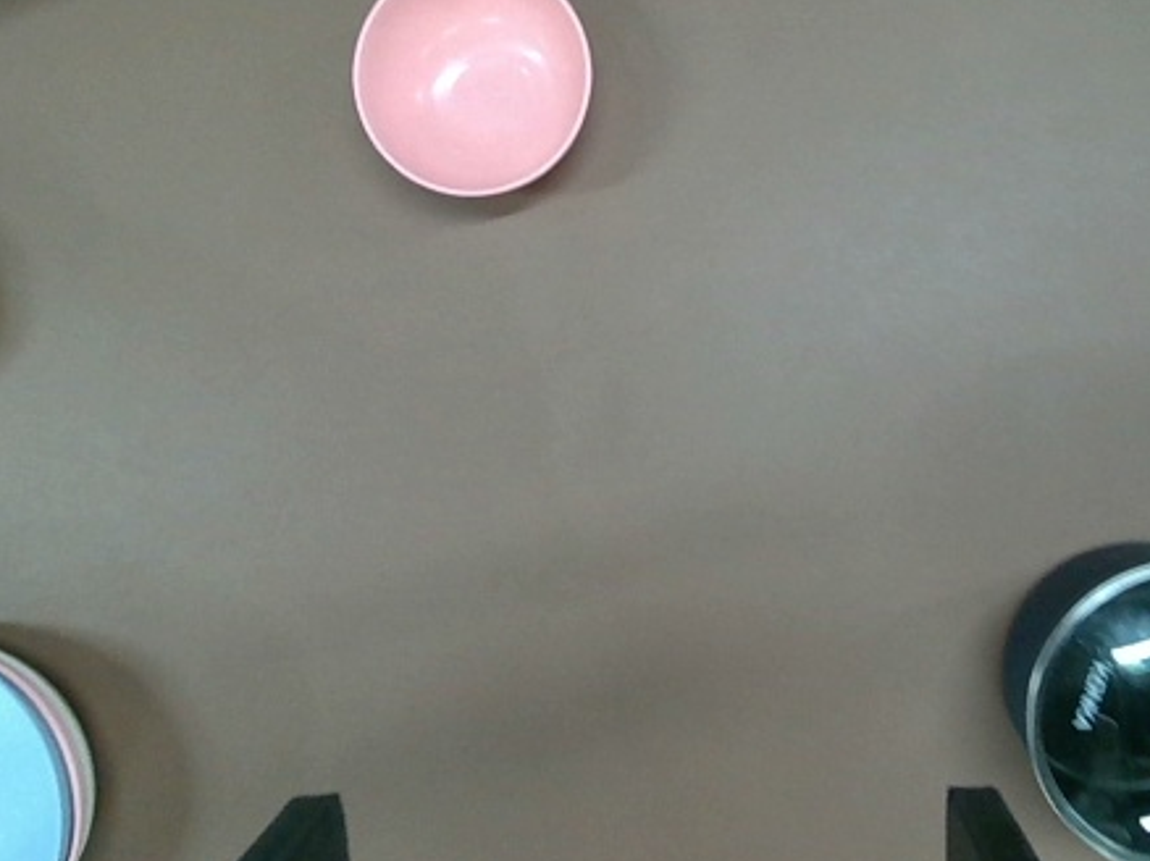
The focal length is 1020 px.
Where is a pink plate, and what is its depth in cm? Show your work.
Pixel: (473, 61)
Endpoints: (355, 74), (592, 74)
Span in the image = 592 − 355 = 237 px
Actual span ≈ 13.9 cm
Distance = focal length × actual span ÷ span in the image = 1020 × 13.9 ÷ 237 = 59.8 cm
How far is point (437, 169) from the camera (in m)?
0.614
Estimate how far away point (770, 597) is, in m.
0.630
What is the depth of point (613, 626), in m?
0.637
